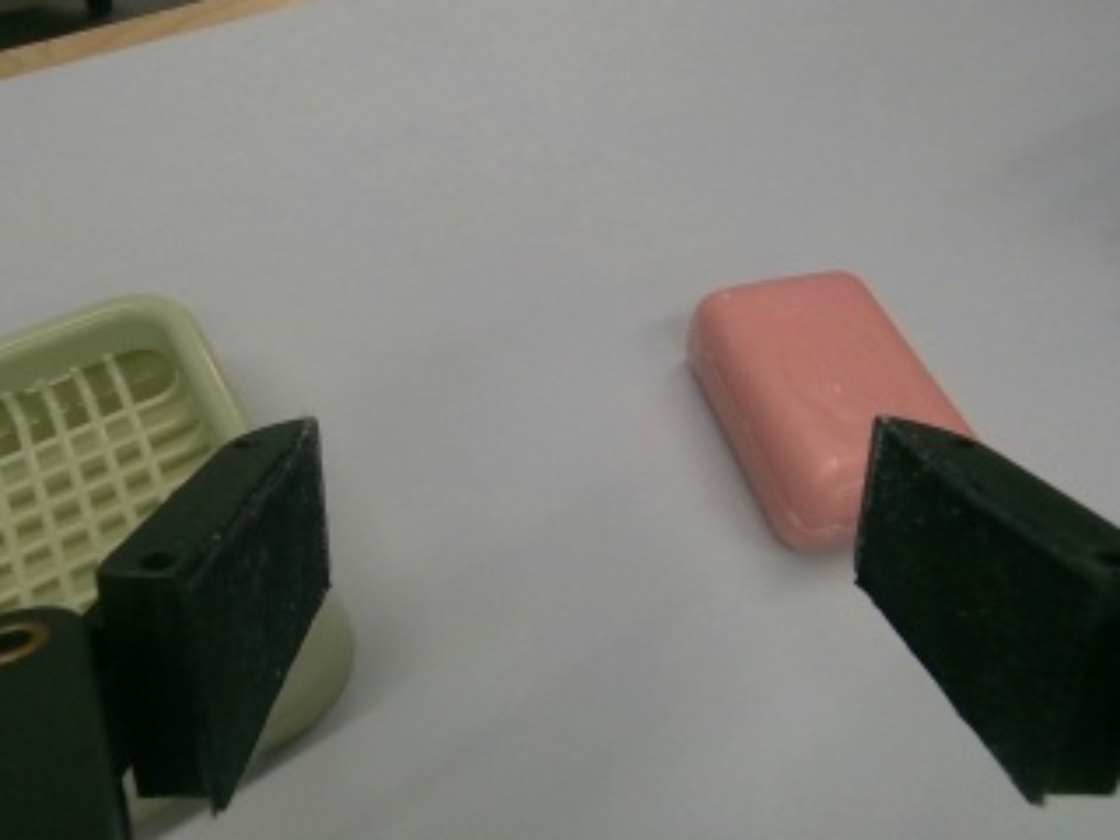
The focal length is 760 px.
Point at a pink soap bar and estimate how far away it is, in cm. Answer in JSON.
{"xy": [806, 362], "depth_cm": 20.4}
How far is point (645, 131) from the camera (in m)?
0.313
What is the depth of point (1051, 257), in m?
0.272
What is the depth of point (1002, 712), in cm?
7.4
